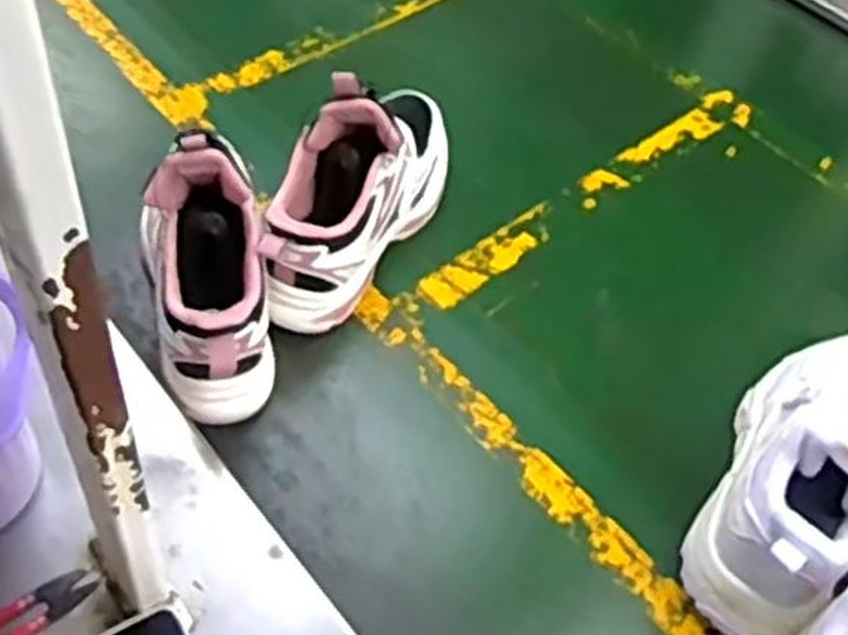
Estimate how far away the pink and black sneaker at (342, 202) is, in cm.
75.3
